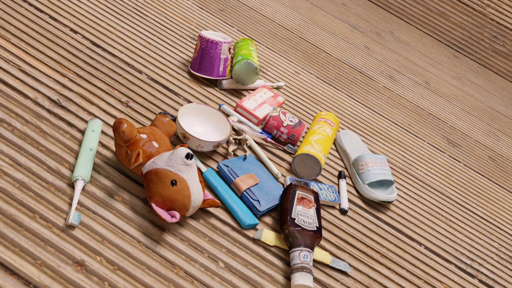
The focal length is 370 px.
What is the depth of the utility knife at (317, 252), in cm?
66.0
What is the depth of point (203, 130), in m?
0.717
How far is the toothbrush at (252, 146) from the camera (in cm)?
81.9
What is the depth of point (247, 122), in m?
0.865
